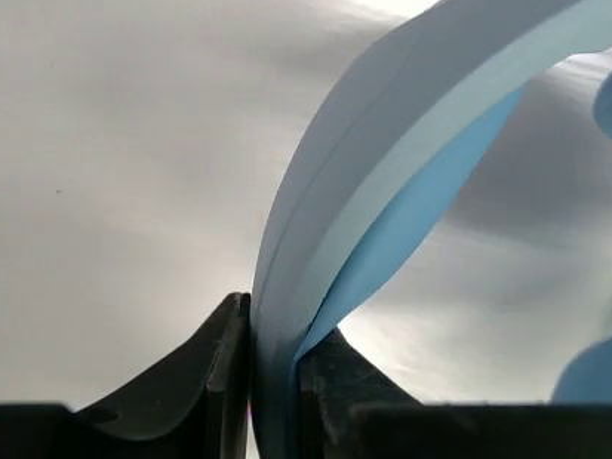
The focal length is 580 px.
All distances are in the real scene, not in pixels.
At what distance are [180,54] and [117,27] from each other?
23mm

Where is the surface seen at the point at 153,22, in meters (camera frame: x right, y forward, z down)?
(-0.054, 0.205, -0.073)

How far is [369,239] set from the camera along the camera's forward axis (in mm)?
106

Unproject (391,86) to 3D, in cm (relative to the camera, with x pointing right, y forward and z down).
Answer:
(1.5, 10.0, -2.4)

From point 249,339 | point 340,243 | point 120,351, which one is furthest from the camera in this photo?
point 120,351

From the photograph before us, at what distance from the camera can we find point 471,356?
0.259m

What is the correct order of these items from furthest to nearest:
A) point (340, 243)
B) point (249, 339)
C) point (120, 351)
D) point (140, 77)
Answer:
1. point (120, 351)
2. point (140, 77)
3. point (249, 339)
4. point (340, 243)

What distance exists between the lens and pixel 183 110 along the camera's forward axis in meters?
0.214

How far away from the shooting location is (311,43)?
0.701 ft

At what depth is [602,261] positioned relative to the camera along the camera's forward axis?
255 mm

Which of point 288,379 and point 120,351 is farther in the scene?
point 120,351

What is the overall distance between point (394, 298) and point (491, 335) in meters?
0.049

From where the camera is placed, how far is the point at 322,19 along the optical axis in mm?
212

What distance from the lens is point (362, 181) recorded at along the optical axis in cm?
9.4

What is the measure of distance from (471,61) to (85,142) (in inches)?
6.39

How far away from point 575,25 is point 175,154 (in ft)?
0.519

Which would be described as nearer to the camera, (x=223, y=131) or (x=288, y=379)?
(x=288, y=379)

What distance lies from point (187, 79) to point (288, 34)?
0.040 m

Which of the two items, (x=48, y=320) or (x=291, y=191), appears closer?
(x=291, y=191)

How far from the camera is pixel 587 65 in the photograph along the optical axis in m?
0.230

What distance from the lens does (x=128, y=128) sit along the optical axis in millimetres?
213

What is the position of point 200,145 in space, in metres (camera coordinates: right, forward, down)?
(-0.040, 0.218, -0.031)

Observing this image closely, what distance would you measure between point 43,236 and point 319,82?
0.120 metres
